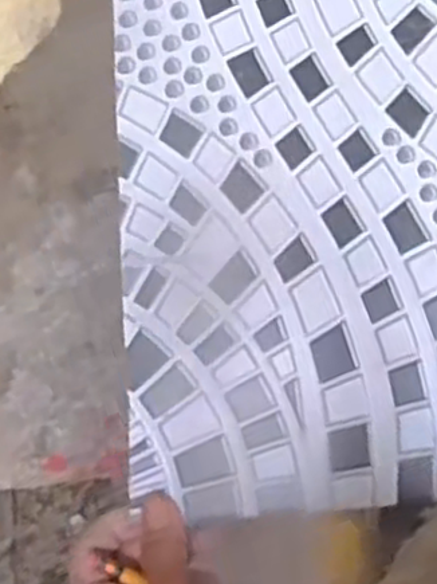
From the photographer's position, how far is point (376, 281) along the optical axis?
507 millimetres

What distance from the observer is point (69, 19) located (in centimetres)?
57.0

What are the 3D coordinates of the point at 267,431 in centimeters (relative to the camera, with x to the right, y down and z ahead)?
(2.8, 7.4, 50.5)

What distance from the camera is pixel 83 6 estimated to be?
566 millimetres

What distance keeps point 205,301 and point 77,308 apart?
0.093 meters

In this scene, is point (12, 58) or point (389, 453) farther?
point (12, 58)

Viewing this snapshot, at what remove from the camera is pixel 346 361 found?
50.6 cm

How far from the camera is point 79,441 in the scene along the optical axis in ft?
1.825

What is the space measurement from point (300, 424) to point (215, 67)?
210 mm

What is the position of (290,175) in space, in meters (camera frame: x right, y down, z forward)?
(0.041, -0.067, 0.514)

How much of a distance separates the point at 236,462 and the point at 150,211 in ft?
0.480

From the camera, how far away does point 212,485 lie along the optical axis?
1.672 feet

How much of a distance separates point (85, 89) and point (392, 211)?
21.0 centimetres

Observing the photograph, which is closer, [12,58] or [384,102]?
[384,102]

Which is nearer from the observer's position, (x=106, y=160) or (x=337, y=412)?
(x=337, y=412)

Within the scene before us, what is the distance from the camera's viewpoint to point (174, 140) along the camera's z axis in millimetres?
521

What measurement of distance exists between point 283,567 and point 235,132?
295mm

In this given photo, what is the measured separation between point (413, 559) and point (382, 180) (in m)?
0.202

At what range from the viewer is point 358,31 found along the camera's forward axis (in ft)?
1.696

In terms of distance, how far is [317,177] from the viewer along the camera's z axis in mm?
512

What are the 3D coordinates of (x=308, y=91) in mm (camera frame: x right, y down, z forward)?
(53, -117, 516)
